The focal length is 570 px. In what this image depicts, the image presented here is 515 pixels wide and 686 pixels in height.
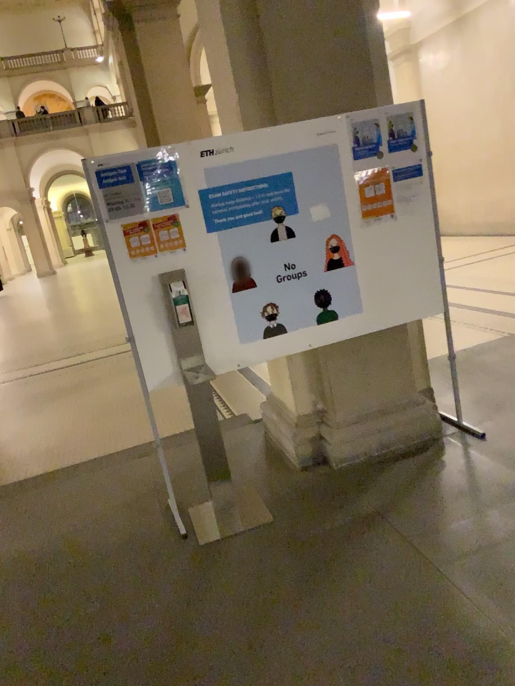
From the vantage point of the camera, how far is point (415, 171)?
3170 mm

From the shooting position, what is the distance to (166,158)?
2.79m

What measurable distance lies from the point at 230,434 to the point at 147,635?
6.25 feet

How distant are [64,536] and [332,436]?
163 centimetres

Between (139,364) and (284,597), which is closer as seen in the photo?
(284,597)

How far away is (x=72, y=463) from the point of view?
13.9 feet

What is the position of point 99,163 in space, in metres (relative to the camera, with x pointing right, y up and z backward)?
(-0.75, 0.83, -2.72)

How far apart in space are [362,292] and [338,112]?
98 centimetres

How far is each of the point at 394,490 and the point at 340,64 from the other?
2269 millimetres

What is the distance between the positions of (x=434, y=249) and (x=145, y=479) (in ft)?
7.59

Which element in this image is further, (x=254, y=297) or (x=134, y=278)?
(x=254, y=297)

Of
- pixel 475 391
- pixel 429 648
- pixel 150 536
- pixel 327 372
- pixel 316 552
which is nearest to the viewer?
pixel 429 648

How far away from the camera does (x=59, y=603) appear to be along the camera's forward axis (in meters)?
2.60

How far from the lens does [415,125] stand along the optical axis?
313 centimetres

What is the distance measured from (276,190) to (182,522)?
183 cm

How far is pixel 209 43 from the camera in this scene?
309 cm

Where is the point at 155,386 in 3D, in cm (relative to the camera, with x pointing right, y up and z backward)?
(-53, -26, -296)

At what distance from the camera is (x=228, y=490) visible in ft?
10.9

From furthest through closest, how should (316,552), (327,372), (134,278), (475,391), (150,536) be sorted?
(475,391)
(327,372)
(150,536)
(134,278)
(316,552)

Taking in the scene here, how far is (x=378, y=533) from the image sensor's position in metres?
2.63

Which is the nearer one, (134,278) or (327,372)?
(134,278)

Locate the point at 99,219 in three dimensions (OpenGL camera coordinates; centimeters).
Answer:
(-76, 56, -275)

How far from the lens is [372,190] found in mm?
3121
